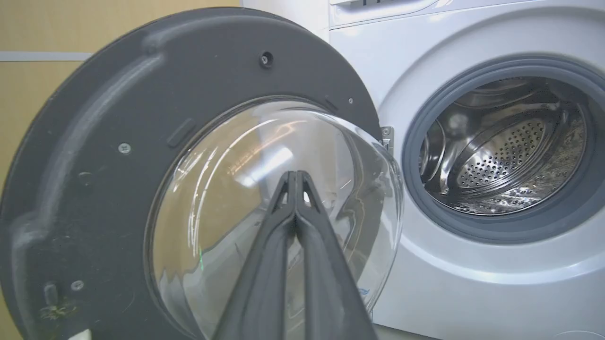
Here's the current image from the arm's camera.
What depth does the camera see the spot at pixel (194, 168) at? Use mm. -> 182 mm.
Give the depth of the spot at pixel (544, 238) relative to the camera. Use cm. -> 39 cm.
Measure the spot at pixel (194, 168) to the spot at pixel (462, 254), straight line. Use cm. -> 53 cm.
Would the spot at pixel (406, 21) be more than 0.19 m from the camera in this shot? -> Yep.
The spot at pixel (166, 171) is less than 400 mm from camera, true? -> Yep.
